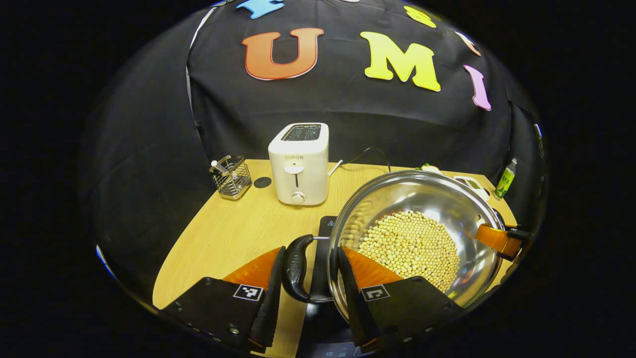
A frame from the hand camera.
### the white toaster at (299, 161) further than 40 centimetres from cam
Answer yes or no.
No.

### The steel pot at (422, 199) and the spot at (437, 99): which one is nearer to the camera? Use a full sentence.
Between the steel pot at (422, 199) and the spot at (437, 99), the one closer to the camera is the steel pot at (422, 199).

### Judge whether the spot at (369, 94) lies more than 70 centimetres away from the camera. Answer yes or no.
No.

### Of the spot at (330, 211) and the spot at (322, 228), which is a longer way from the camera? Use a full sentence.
Of the spot at (330, 211) and the spot at (322, 228), the camera is farther from the spot at (330, 211).

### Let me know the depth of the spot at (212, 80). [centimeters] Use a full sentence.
Along the camera's viewing axis, the spot at (212, 80) is 38.8 centimetres out.

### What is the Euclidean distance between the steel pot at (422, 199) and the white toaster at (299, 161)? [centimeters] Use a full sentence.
The steel pot at (422, 199) and the white toaster at (299, 161) sit about 23.1 centimetres from each other.

